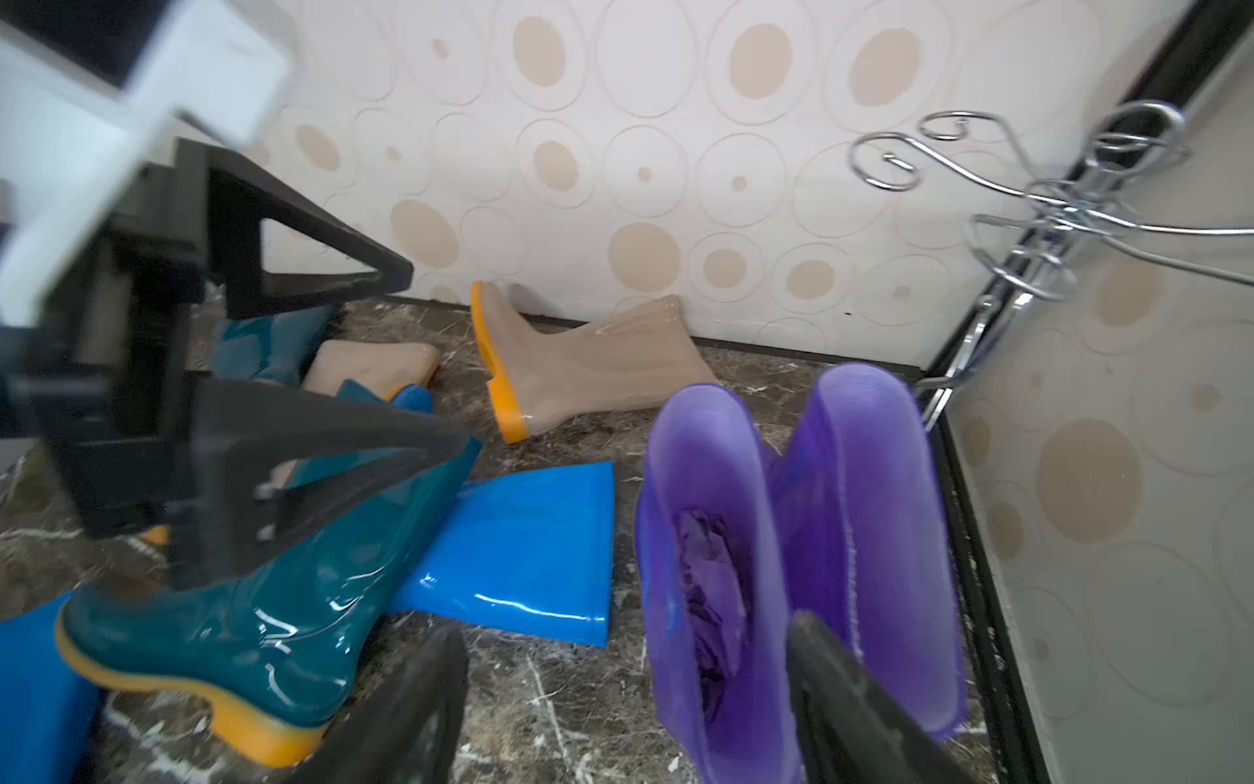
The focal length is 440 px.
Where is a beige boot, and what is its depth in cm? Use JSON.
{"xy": [616, 363], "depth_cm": 56.0}
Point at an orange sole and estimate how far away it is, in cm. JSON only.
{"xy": [272, 741], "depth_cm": 33.1}
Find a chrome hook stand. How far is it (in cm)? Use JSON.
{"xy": [1081, 210], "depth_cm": 40.9}
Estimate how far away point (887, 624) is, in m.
0.170
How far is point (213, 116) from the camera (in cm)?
10.0
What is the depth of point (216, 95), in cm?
9.8
